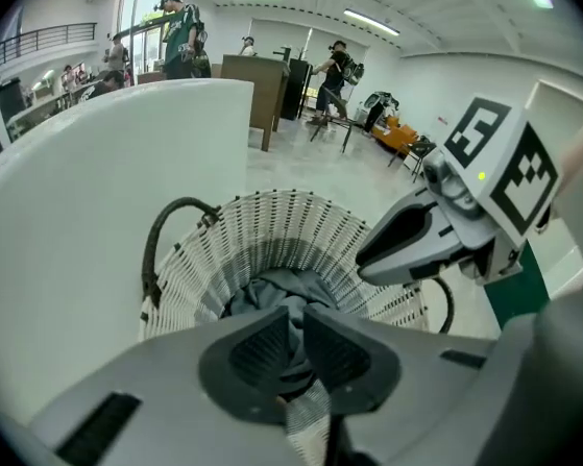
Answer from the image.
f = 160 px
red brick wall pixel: not in frame
basket position in the image: (x=276, y=224)
the spot at (x=373, y=151) camera depth: 92.3 inches
